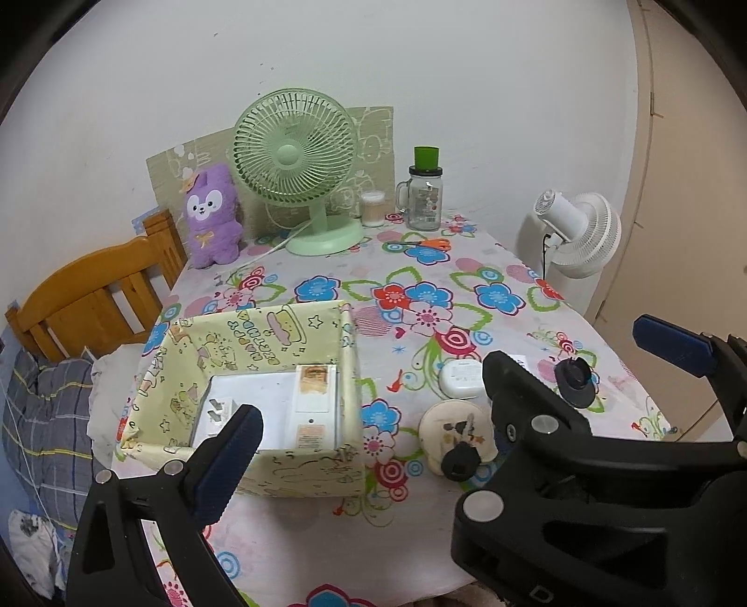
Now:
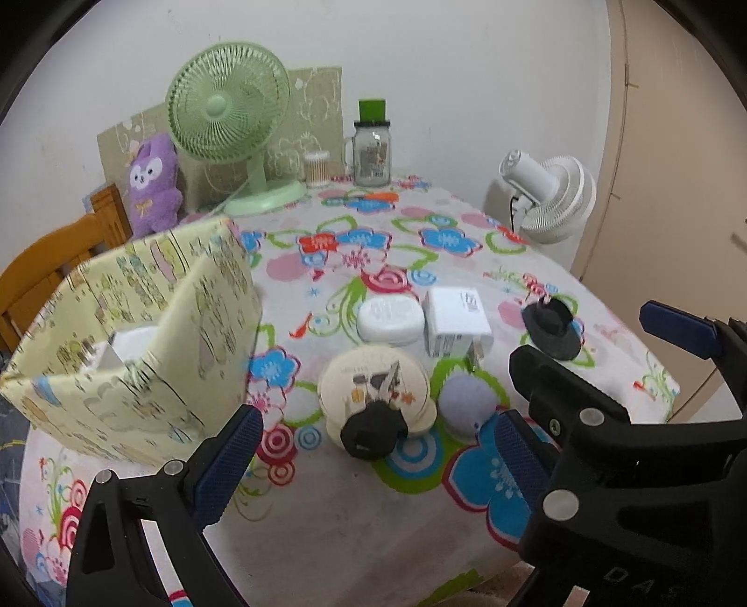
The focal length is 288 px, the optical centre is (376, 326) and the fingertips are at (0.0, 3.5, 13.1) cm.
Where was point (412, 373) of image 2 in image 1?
[482, 421]
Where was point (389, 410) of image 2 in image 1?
[469, 448]
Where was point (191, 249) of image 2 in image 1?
[308, 322]
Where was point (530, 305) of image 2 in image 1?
[561, 362]
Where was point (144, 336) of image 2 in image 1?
[251, 384]
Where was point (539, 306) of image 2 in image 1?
[568, 363]
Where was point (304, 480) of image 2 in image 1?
[415, 497]
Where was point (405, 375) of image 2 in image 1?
[477, 423]
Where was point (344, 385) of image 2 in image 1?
[438, 431]
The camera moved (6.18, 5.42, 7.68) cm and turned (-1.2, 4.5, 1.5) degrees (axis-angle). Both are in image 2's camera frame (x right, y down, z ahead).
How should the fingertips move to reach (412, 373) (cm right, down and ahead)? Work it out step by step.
Same point in image 1: (482, 421)
Lens distortion: too large to triangulate
Depth ≈ 19.3 cm
Right of the camera = (x − centre x) × depth ÷ focal length = (412 − 376) × 19.3 ÷ 288 = 2.4 cm
Down from the camera = (y − centre y) × depth ÷ focal length = (373 − 326) × 19.3 ÷ 288 = 3.1 cm
Offset = (right, down, depth) − fingertips = (2.4, 3.1, 19.3) − (0.0, 3.5, 13.1) = (2.4, -0.4, 6.2) cm
Between the fingers? no
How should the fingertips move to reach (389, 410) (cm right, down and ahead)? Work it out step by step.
Same point in image 1: (469, 448)
Lens distortion: too large to triangulate
Depth ≈ 16.6 cm
Right of the camera ≈ 0.8 cm
Down from the camera ≈ 5.0 cm
Offset = (right, down, depth) − fingertips = (0.8, 5.0, 16.6) − (0.0, 3.5, 13.1) = (0.8, 1.5, 3.5) cm
Between the fingers? no
